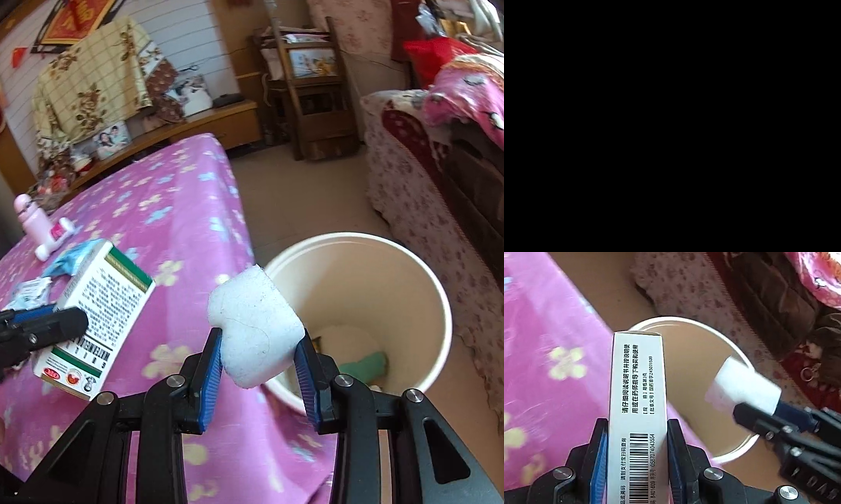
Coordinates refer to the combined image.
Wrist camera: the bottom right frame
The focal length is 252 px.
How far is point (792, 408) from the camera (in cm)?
18.1
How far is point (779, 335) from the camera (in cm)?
54.4
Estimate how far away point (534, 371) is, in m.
0.218
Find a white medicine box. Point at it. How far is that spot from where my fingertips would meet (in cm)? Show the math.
Where the fingertips would meet: at (636, 432), depth ≈ 13.1 cm
White medicine box: at (638, 427), depth ≈ 11.0 cm
Ahead = object depth - fingertip depth = 11.0 - 13.1 = -2.1 cm
Right of the fingertips ≈ 0.1 cm
Down from the fingertips ≈ -0.8 cm
Total distance = sqrt(ahead^2 + right^2 + down^2) = sqrt((-2.1)^2 + 0.1^2 + (-0.8)^2) = 2.2 cm
